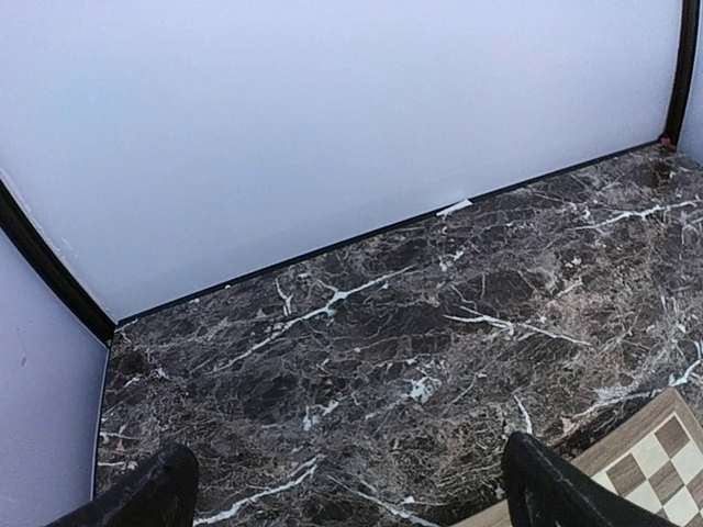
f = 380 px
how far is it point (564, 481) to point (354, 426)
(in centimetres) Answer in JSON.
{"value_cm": 30.4}
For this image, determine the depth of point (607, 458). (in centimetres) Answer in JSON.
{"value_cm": 22.8}
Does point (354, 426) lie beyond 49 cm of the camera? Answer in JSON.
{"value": false}
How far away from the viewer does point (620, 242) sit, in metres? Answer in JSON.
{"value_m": 0.420}
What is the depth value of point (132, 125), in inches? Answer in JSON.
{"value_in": 15.0}
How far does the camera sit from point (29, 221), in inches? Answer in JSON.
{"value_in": 16.0}
